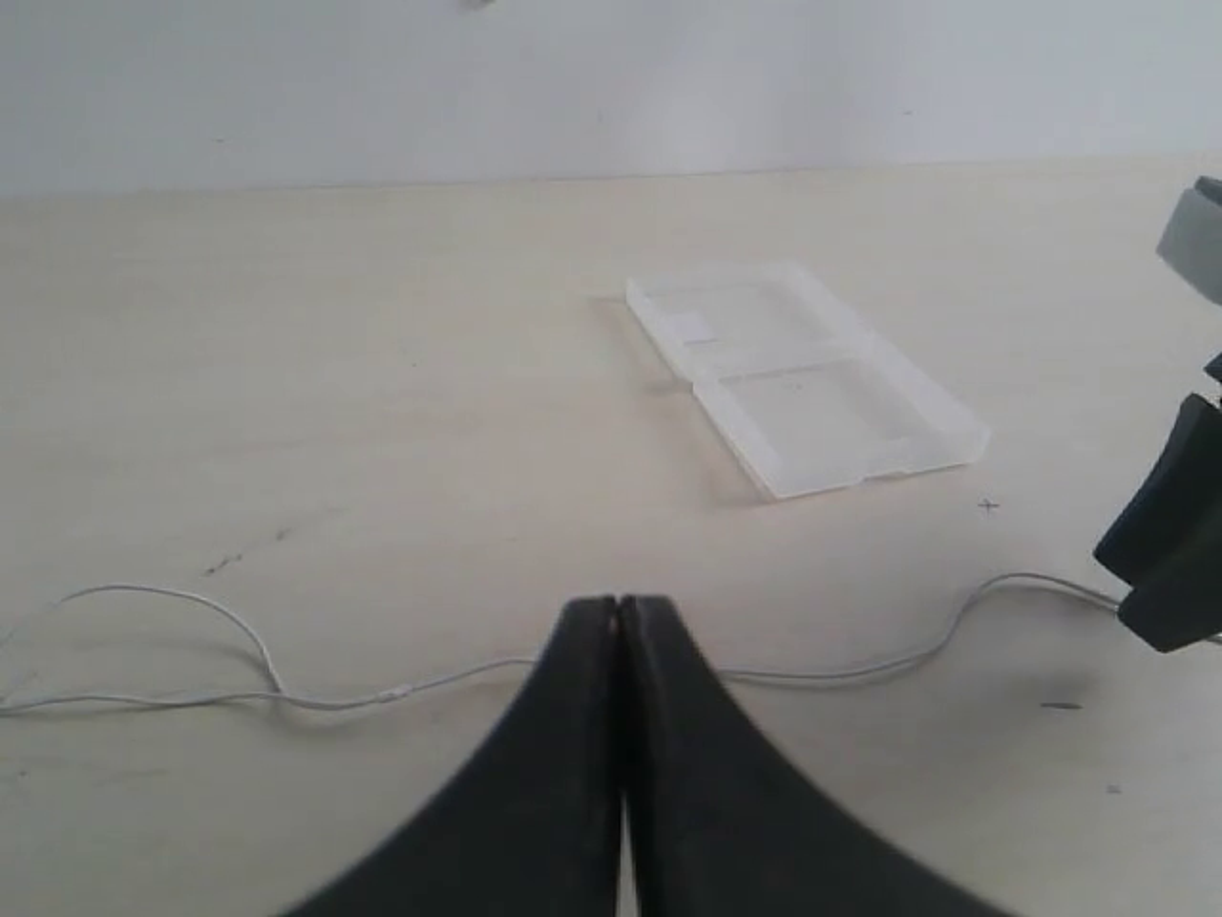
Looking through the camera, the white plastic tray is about 0.476m away.
